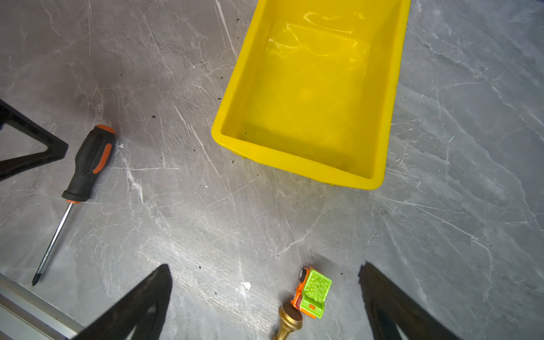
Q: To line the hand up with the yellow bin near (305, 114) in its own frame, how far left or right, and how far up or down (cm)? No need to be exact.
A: It's 5 centimeters right and 3 centimeters up.
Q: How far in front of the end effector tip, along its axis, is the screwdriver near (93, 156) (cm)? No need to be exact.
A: 16 centimeters in the pointing direction.
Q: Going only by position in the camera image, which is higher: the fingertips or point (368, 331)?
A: In the camera image, the fingertips appear higher than point (368, 331).
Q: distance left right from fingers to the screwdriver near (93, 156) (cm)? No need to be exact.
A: Just about 22 centimeters left.
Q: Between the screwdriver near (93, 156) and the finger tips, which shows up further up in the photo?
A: The screwdriver near (93, 156) is further up in the photo.
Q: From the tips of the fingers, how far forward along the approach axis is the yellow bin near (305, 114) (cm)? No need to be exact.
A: 22 centimeters in the pointing direction.
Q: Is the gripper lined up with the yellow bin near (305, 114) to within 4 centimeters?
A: no
